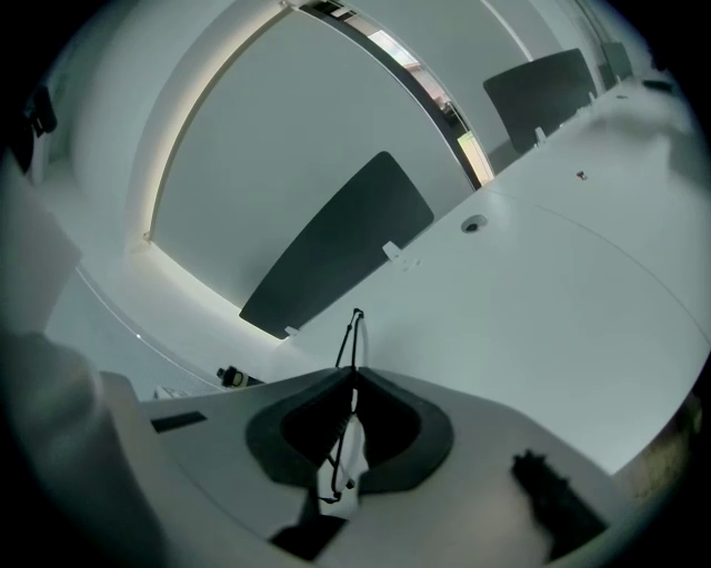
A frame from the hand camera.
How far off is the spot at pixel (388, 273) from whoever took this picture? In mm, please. ~484 mm.
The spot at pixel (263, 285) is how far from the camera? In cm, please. ~54.6 cm.
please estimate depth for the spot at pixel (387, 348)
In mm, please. ~325 mm.
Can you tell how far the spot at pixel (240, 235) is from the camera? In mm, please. ~601 mm.
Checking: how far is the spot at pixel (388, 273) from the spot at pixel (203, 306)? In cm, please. ~88.9 cm.
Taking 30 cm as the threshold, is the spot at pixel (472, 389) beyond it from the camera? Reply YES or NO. NO.
